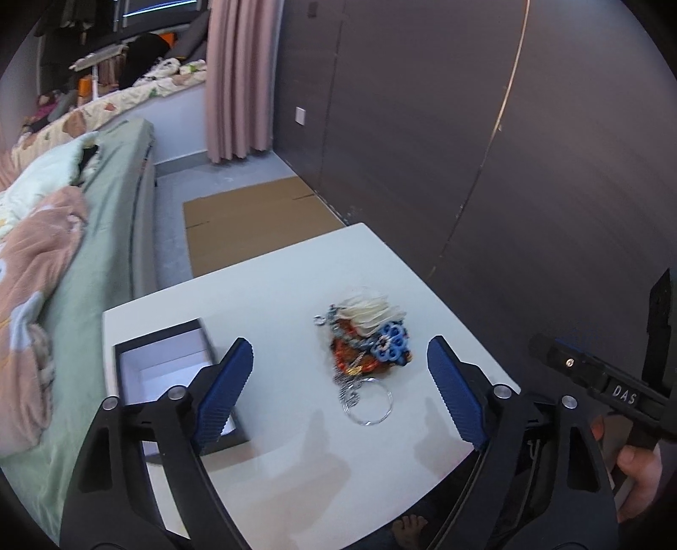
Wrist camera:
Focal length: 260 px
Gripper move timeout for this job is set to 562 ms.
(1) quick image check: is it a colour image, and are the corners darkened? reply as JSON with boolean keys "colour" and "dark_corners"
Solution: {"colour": true, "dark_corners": true}
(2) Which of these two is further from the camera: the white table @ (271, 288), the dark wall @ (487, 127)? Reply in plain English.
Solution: When the white table @ (271, 288) and the dark wall @ (487, 127) are compared by camera distance, the farther is the dark wall.
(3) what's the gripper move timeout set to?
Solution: 562 ms
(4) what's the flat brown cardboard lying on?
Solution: the grey floor
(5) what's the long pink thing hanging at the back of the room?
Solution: a curtain
